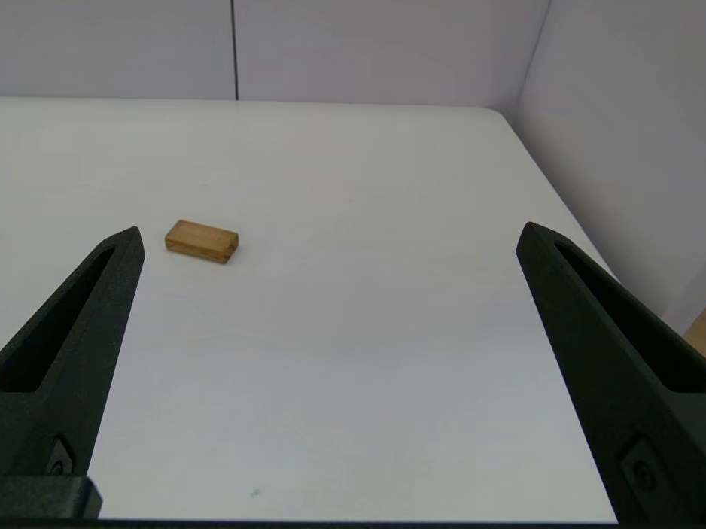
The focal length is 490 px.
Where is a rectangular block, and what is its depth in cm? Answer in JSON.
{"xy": [197, 240], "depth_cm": 39.9}
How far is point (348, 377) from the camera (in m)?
0.32
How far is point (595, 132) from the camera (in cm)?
48.0
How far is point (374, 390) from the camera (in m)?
0.31
